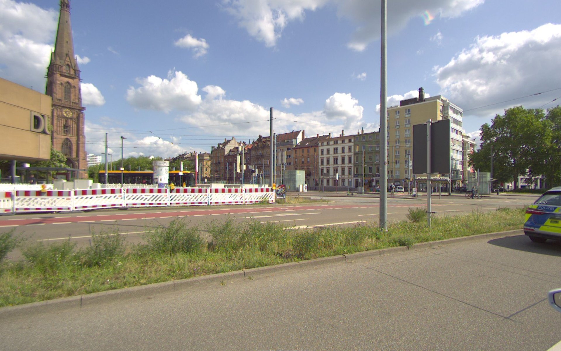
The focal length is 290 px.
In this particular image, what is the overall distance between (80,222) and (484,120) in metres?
90.3

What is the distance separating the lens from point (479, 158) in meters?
71.4

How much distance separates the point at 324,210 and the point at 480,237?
764 cm

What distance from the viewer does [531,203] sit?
22.3ft

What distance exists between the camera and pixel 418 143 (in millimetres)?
9367

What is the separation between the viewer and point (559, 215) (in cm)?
636

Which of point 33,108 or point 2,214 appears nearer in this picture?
point 2,214

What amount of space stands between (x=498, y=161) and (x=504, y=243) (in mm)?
78704

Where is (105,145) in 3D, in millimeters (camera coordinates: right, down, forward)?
(-21378, -3695, 34778)

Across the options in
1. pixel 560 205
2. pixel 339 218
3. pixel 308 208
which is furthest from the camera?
pixel 308 208

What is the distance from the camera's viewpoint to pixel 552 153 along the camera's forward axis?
219 feet

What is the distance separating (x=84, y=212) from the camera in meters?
12.3

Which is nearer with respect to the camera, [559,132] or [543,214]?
[543,214]

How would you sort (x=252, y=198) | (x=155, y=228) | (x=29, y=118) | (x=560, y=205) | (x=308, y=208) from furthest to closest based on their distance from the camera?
(x=29, y=118) → (x=252, y=198) → (x=308, y=208) → (x=155, y=228) → (x=560, y=205)

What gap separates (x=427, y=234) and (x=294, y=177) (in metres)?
50.3

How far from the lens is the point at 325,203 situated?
18324mm

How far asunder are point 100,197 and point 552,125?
3568 inches

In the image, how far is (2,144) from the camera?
60.5 ft

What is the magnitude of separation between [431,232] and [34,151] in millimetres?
25710

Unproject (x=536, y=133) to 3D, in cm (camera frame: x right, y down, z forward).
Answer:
(5539, -915, 6277)

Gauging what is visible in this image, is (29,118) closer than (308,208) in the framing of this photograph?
No

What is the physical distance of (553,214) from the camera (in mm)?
6432

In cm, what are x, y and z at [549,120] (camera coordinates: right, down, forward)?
(6584, -1363, 7104)
